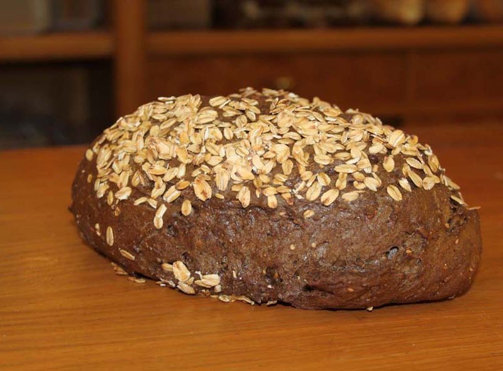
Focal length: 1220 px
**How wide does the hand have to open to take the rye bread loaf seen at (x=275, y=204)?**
0.106 meters

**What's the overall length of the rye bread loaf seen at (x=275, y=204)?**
0.205 meters

